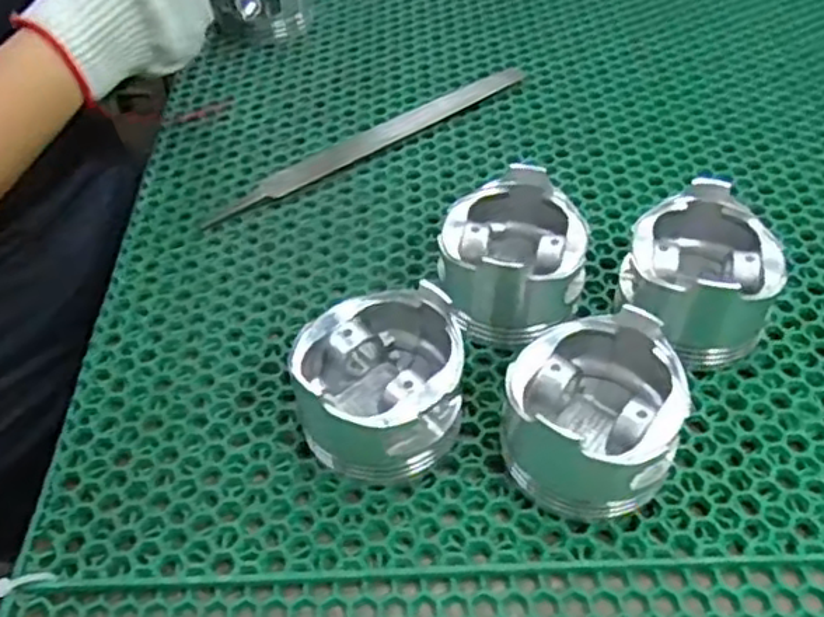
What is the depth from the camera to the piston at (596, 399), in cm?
34.7
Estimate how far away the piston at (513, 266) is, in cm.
41.9
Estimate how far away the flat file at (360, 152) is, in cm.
53.1
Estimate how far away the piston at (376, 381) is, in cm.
36.8
